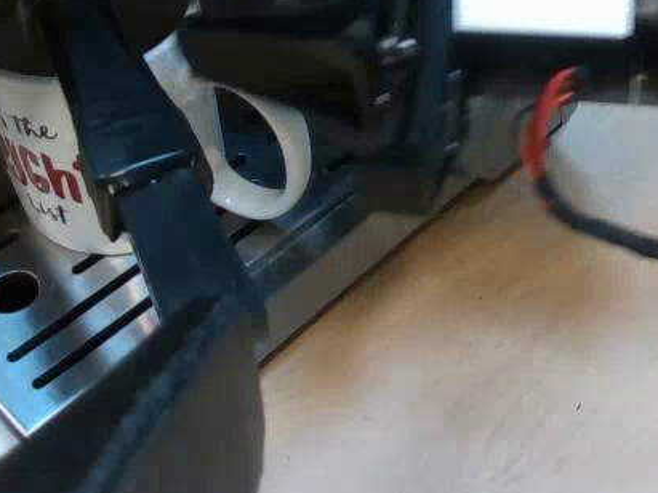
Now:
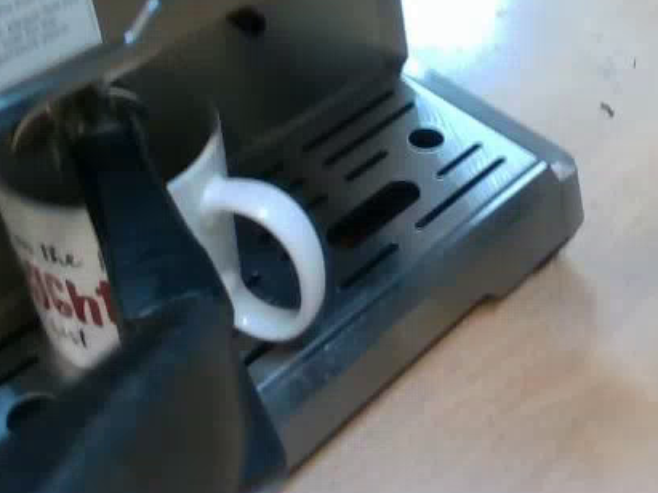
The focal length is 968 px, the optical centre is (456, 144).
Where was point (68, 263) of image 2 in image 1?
[42, 135]
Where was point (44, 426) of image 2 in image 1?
on the gripper
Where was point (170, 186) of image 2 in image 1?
[146, 55]
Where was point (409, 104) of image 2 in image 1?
out of view
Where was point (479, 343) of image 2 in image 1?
[468, 227]
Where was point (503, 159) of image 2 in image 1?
hidden
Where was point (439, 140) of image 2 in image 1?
hidden
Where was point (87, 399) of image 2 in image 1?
on the gripper
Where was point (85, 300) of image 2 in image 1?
[62, 174]
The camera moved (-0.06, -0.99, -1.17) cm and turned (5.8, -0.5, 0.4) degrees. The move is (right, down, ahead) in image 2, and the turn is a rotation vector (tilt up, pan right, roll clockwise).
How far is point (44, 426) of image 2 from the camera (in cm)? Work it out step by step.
Same point in image 1: it moves with the camera, so can't triangulate
Depth by eye: about 8.6 cm
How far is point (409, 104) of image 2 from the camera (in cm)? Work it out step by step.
Same point in image 1: out of view, so can't triangulate
Depth by eye: about 51.6 cm
